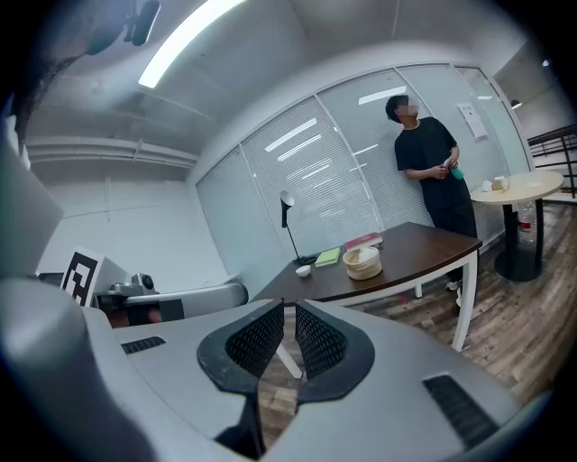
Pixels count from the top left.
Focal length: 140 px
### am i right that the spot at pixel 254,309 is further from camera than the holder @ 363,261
No.

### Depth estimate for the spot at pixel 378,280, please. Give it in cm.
Roughly 46.7cm.

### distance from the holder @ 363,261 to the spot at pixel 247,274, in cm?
Roughly 167.9cm.

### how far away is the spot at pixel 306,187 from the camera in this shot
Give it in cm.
Roughly 136.4cm.

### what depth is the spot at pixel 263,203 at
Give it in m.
Roughly 1.568m.

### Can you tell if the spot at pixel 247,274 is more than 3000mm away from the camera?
No.

